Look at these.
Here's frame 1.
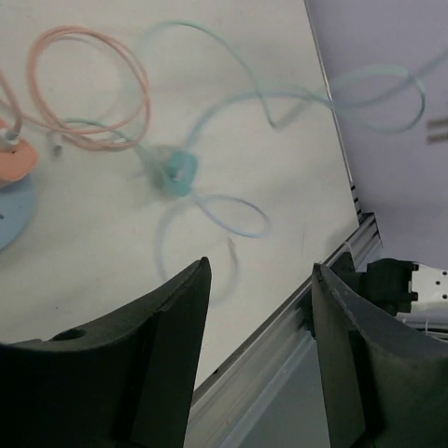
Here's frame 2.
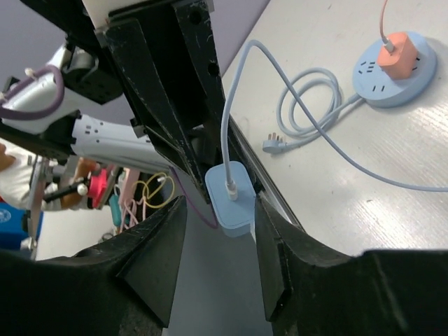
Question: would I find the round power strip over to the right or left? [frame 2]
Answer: Right.

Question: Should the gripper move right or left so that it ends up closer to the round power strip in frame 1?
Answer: Left.

